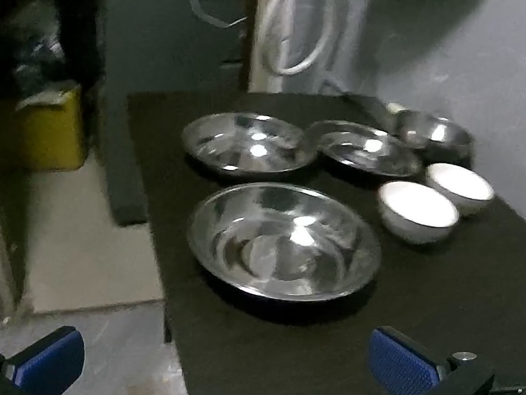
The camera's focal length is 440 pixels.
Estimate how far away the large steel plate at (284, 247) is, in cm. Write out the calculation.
Actual span ≈ 16.2 cm
Edge pixels: (187, 228), (380, 257)
Span in pixels = sqrt((380 - 187)^2 + (257 - 228)^2) = 195 px
Depth = focal length * actual span / span in pixels = 440 * 16.2 / 195 = 36.6 cm
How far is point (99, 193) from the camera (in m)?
1.772
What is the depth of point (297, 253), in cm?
37.9
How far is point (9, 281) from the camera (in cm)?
115.9
